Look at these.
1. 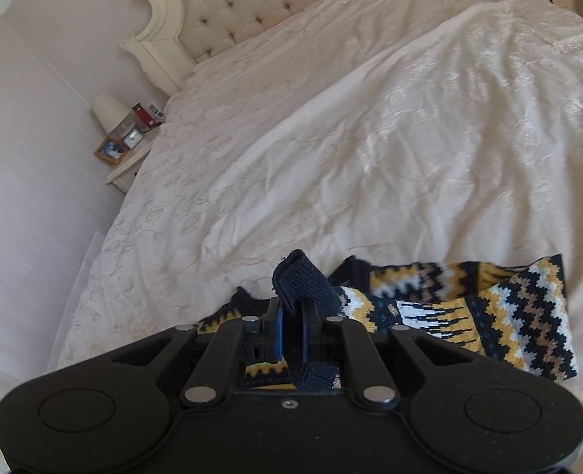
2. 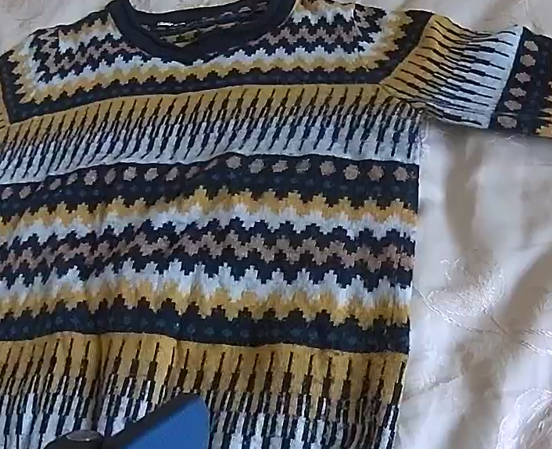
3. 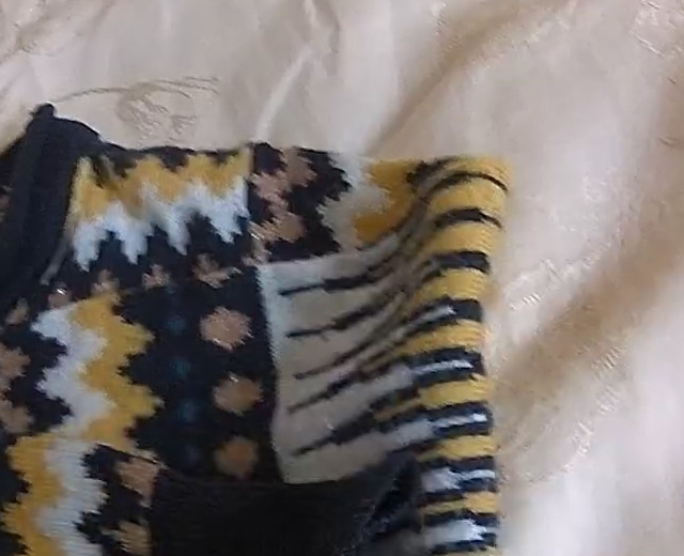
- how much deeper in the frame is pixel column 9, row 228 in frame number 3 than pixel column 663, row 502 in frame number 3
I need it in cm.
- Around 7.5 cm
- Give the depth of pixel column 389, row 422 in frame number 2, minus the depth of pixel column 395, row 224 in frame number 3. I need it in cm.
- 8.2 cm
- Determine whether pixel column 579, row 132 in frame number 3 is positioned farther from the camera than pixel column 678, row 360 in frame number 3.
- Yes
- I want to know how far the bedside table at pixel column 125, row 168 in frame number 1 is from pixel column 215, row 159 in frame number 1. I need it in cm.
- Around 110.3 cm
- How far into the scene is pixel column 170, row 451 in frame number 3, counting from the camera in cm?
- Around 19.5 cm
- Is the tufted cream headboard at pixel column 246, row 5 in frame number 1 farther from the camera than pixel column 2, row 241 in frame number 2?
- Yes
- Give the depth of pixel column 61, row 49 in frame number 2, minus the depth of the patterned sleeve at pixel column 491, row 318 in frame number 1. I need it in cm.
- 30.1 cm
